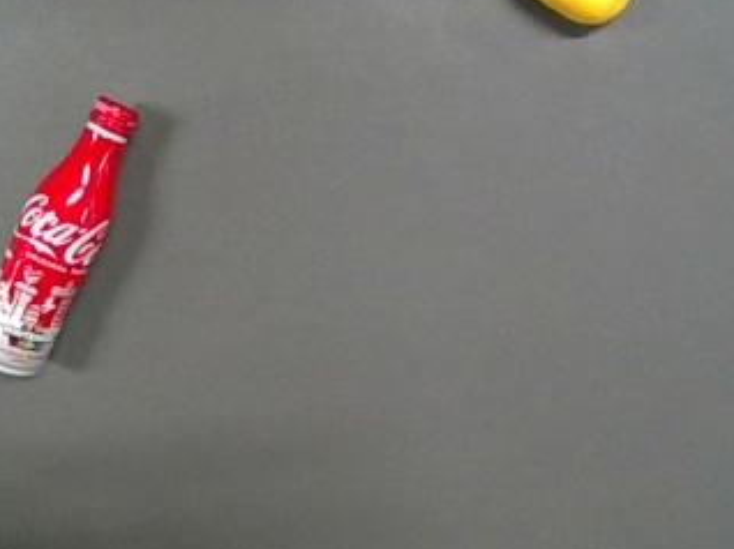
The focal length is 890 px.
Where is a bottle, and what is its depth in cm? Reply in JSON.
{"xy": [63, 222], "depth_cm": 55.1}
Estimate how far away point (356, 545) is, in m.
0.631
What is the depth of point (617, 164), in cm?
60.0
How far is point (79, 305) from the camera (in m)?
0.612
